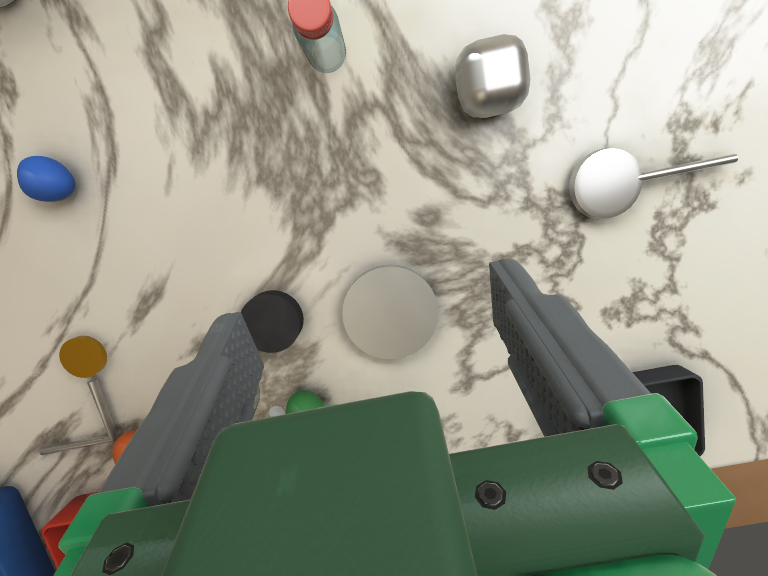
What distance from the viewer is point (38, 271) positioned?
0.971ft

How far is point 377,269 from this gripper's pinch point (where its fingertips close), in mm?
130

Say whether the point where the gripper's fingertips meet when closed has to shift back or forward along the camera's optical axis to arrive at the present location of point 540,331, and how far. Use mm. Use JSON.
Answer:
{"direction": "back", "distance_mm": 49}

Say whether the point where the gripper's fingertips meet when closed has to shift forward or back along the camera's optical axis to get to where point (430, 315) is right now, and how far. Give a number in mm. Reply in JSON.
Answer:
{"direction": "forward", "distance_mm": 135}

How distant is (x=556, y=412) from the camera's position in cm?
10.3

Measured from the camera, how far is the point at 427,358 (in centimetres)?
31.0

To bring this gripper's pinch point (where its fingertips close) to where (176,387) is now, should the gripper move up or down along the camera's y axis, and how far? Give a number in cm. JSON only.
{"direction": "down", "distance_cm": 1.8}

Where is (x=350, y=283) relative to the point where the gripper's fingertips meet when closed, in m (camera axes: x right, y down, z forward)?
(-0.020, -0.015, 0.140)

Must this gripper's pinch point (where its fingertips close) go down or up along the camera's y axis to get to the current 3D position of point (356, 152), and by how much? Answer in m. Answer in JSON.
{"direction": "up", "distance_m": 0.105}

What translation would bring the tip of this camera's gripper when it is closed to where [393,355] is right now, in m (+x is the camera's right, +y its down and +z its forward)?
(0.012, 0.039, 0.141)

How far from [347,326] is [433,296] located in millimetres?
66

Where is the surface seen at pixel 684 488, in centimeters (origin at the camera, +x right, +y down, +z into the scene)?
(5.1, 3.4, 6.8)

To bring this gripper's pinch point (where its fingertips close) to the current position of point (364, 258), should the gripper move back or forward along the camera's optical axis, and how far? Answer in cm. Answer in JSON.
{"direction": "forward", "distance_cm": 13.6}

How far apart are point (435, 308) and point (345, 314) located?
6.6 cm

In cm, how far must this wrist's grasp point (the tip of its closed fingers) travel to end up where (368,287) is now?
13.1

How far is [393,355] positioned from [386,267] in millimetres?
67

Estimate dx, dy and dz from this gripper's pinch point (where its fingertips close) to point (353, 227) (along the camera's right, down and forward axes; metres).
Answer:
(-0.017, -0.055, 0.131)

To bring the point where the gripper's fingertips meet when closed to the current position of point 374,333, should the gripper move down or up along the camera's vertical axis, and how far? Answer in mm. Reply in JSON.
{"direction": "down", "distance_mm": 22}

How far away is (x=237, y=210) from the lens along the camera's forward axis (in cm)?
28.6

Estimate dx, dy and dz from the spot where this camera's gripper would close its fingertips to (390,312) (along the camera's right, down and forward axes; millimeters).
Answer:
(10, 7, 134)
